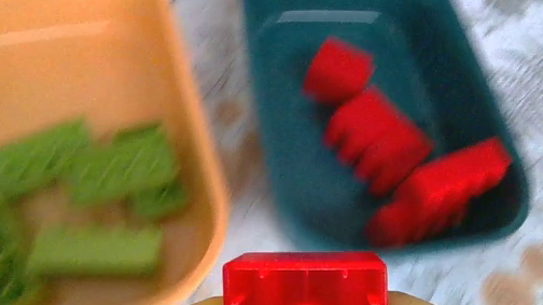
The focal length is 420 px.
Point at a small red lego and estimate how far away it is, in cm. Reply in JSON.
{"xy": [339, 73], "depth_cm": 30.7}
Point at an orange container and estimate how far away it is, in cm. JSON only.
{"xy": [64, 33], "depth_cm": 31.3}
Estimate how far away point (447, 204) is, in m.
0.26
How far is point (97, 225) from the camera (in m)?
0.26
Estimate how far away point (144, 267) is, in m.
0.23
